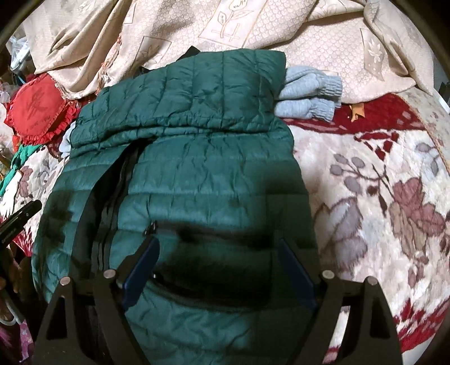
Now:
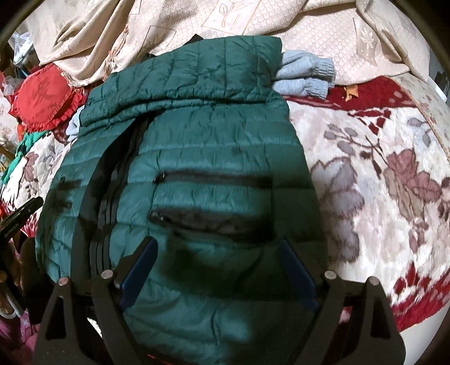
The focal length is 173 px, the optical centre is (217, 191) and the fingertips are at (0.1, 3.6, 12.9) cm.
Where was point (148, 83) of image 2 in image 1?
[138, 106]
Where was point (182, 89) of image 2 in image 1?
[175, 117]
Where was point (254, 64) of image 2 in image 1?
[255, 86]
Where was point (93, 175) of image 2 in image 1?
[84, 212]
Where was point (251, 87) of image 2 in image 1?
[252, 114]
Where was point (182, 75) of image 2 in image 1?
[175, 98]
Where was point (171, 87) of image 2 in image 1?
[162, 114]
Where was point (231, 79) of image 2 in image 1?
[229, 105]
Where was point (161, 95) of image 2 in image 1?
[152, 122]
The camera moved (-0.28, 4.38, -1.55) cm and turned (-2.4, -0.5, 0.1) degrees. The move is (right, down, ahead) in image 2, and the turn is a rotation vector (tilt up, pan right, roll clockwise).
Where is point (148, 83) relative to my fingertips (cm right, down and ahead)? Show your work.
In image 1: (138, 106)
Lens distortion: too large to triangulate
Depth ≈ 23.1 cm
Right of the camera ≈ -11.6 cm
Down from the camera ≈ -18.3 cm
Offset = (right, down, depth) − fingertips = (-11.6, -18.3, 23.1) − (0.1, 3.6, 12.9) = (-11.7, -21.9, 10.2) cm
If I closed now, would that point be between the fingertips? no
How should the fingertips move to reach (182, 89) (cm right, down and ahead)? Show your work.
In image 1: (175, 117)
Lens distortion: too large to triangulate
Depth ≈ 21.9 cm
Right of the camera ≈ -5.1 cm
Down from the camera ≈ -15.1 cm
Offset = (right, down, depth) − fingertips = (-5.1, -15.1, 21.9) − (0.1, 3.6, 12.9) = (-5.2, -18.7, 9.0) cm
If I closed now, would that point be between the fingertips? no
